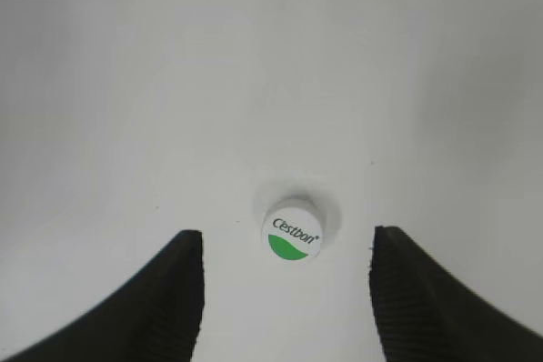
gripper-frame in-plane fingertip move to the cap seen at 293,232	Right by 0.3 centimetres, down by 2.2 centimetres.
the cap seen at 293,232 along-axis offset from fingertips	4.9 centimetres.
